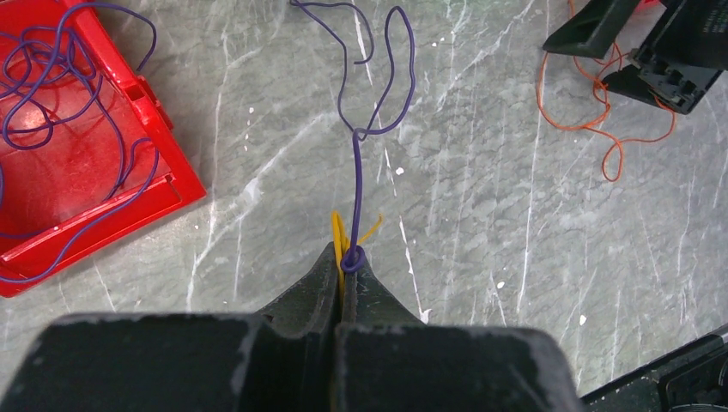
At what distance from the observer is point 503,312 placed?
342 millimetres

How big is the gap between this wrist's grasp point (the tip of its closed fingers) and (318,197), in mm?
149

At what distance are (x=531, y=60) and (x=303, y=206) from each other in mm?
272

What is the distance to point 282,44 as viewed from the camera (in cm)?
29.0

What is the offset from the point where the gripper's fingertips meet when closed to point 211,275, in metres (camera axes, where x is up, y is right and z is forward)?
(-0.031, -0.103, 0.116)

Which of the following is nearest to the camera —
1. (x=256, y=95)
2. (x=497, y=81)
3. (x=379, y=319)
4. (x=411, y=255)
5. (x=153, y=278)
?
(x=379, y=319)

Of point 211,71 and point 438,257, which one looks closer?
point 211,71

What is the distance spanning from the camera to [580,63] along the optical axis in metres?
0.388

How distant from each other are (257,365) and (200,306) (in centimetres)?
25.4

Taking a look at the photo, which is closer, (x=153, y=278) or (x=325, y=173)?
(x=153, y=278)

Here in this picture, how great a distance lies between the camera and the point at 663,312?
407 millimetres

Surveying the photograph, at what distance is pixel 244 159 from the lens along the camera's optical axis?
0.907ft

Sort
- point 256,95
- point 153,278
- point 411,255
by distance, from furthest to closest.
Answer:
point 411,255, point 256,95, point 153,278

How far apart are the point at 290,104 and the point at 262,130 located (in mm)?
31

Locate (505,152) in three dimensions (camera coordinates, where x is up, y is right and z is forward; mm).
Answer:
(53, 135, 351)

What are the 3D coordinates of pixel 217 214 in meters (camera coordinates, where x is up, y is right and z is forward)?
(-0.004, -0.106, 0.269)

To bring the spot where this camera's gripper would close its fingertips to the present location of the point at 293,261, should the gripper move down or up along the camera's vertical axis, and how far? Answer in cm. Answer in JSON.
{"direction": "down", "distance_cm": 2.3}

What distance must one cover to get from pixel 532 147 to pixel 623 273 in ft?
0.571

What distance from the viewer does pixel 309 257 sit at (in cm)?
28.8

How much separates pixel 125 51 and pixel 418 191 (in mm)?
242

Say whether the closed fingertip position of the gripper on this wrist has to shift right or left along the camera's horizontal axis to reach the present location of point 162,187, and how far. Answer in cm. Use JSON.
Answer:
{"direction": "left", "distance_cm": 11.4}

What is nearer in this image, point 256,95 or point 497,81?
point 256,95

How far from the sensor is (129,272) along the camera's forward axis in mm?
249

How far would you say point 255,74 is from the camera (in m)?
0.282

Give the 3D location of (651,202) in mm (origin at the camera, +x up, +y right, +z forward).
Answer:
(7, 323, 411)

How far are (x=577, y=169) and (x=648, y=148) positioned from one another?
11.2cm

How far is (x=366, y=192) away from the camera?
1.002 feet
